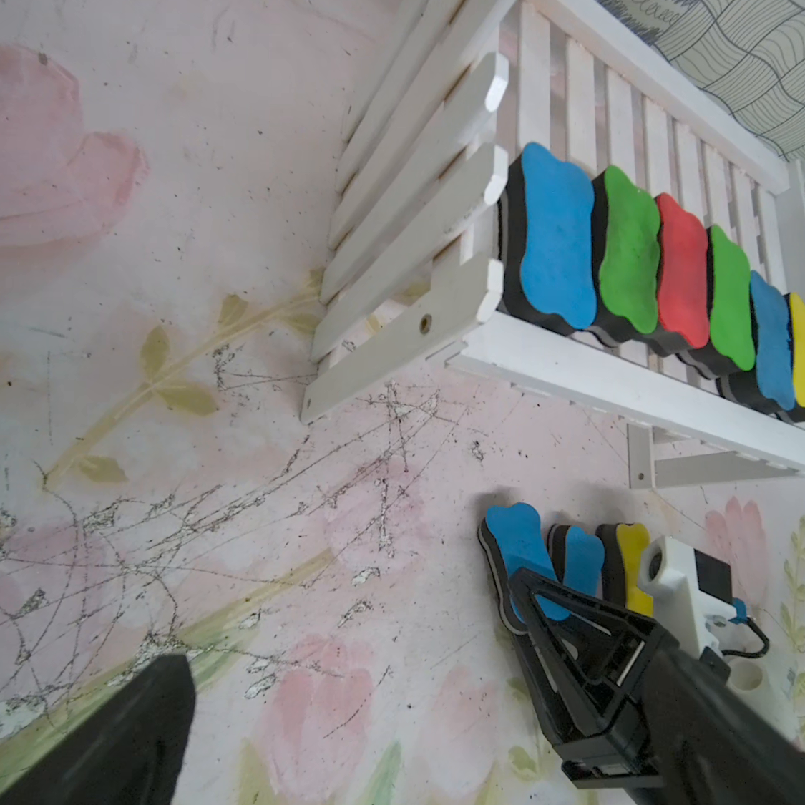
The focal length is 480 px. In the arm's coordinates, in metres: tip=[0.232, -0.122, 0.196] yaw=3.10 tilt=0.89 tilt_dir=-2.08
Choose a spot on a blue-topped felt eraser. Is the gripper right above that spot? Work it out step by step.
Blue-topped felt eraser: at (551, 197)
Where the gripper would land: (246, 612)
Offset right in the picture ≈ 0.072 m
Offset up in the picture ≈ 0.152 m
Picture right, in the arm's axes = (cos(yaw), sin(yaw)) = (cos(3.10), sin(3.10)) = (-0.999, 0.042)
Picture up, in the arm's axes = (-sin(yaw), cos(yaw)) = (-0.042, -0.999)
Move = offset right × picture right + offset up × picture up = 0.072 × (-0.999, 0.042) + 0.152 × (-0.042, -0.999) = (-0.078, -0.149) m
Target = tip + move = (0.232, -0.122) + (-0.078, -0.149) = (0.154, -0.271) m
Length of the move = √((-0.078)² + (-0.149)²) = 0.168 m
Lined up (within 0.02 m)? 0.168 ≥ 0.02, so no
